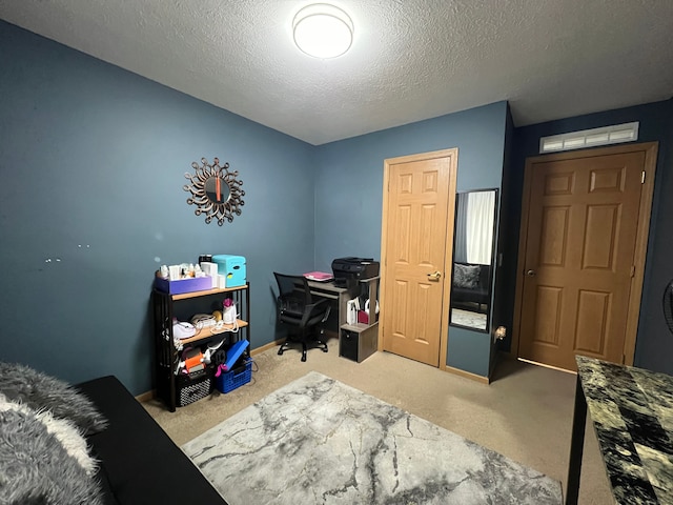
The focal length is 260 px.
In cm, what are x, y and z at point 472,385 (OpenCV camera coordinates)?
(123, 120, 237)

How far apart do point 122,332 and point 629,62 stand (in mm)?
3972

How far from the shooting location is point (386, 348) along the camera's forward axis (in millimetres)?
3010

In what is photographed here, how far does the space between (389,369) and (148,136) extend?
2941mm

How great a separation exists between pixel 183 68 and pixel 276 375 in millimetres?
2608

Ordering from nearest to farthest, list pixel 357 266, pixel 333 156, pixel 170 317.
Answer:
pixel 170 317 → pixel 357 266 → pixel 333 156

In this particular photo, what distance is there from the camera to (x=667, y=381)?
3.25 feet

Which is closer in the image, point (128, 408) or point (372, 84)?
point (128, 408)

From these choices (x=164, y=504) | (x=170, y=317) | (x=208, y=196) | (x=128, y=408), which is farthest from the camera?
(x=208, y=196)

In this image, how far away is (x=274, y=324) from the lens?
312 centimetres

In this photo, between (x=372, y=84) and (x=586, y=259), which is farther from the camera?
(x=586, y=259)

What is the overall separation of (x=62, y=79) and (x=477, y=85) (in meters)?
2.84

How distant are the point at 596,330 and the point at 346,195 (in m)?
2.90

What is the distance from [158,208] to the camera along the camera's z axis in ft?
6.91

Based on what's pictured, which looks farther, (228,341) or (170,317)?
(228,341)

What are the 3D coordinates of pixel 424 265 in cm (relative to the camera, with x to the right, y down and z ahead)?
(91, 14, 272)

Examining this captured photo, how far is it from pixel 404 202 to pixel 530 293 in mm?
1672

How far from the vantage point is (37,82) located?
158 cm

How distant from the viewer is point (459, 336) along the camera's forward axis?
2.52 meters

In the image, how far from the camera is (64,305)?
5.62 ft

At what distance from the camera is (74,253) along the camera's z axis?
174cm

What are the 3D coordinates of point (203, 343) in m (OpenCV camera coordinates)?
(-1.20, 0.82, 2.36)

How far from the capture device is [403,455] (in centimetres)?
159
